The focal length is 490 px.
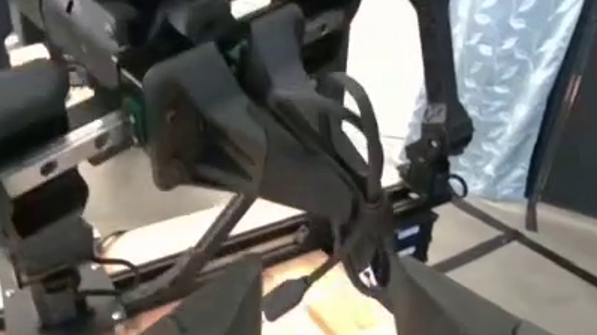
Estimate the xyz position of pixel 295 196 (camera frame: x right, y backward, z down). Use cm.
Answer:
(-0.1, -17.7, 1.1)

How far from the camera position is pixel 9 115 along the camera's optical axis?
138mm

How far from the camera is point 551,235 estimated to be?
7.461 ft

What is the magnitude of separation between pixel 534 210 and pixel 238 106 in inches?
100.60

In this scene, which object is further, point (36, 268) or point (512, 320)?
point (36, 268)

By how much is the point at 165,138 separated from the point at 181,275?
1.612 feet

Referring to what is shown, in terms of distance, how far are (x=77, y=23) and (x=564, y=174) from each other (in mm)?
2564

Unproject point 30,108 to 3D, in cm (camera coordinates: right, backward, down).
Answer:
(-7.9, -14.2, -1.7)

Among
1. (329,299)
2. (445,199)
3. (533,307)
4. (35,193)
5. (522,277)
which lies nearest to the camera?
(35,193)

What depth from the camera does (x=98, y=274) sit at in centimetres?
61.1

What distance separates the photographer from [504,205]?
2.494 m

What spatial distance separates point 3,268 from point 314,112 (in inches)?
24.96

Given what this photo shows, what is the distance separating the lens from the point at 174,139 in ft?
0.583

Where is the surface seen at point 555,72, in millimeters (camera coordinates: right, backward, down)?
(1129, -2174, -414)

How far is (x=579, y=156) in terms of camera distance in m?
2.287

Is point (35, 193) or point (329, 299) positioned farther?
point (329, 299)

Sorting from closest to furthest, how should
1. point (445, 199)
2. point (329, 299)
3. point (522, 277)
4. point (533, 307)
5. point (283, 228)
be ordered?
point (329, 299)
point (283, 228)
point (445, 199)
point (533, 307)
point (522, 277)

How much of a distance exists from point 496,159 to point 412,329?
2554 millimetres

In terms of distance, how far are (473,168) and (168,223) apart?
2.093m

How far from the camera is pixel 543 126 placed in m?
2.316

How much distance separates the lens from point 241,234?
2.430 feet

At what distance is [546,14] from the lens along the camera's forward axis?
2.113 metres

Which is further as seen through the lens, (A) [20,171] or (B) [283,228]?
(B) [283,228]
